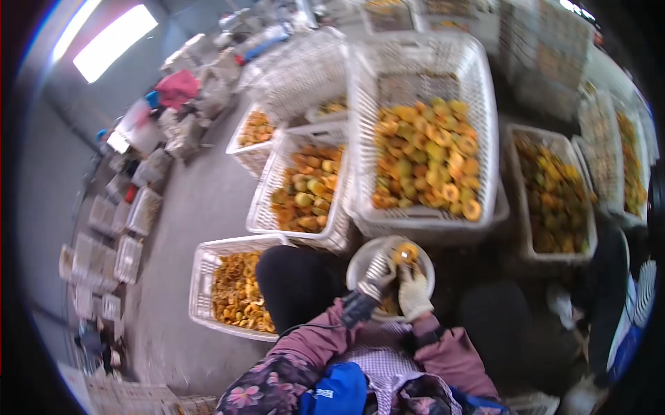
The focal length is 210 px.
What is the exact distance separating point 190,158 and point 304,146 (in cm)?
165.8

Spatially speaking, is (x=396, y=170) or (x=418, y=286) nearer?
(x=418, y=286)

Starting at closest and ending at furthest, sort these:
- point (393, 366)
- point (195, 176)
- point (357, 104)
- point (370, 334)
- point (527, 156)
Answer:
point (393, 366) → point (370, 334) → point (357, 104) → point (527, 156) → point (195, 176)

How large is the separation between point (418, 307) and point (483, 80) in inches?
21.61

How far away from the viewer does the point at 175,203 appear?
1.59 m

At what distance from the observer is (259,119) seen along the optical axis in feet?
3.65

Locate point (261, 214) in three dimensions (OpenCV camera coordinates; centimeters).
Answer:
(-32.1, 0.6, 81.4)

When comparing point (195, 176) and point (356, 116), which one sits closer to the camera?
point (356, 116)

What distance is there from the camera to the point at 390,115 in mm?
656

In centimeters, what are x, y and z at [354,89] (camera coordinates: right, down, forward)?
(3.3, -31.4, 47.8)

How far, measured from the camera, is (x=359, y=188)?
21.42 inches

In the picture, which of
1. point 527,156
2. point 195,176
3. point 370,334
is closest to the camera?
point 370,334

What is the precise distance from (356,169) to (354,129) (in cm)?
10.4

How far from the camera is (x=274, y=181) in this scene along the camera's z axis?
0.89 metres

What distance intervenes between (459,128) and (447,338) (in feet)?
1.85

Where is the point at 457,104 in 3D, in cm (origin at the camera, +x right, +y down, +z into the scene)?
(39.1, -36.8, 57.4)

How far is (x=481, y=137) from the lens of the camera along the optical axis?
456 millimetres

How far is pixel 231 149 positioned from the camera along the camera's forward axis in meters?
1.03

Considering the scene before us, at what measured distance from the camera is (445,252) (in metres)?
0.82

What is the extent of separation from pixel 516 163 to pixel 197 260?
129.5 centimetres

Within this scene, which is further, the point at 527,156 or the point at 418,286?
the point at 527,156

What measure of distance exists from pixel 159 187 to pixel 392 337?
279.8 centimetres

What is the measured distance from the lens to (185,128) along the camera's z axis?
6.710 feet
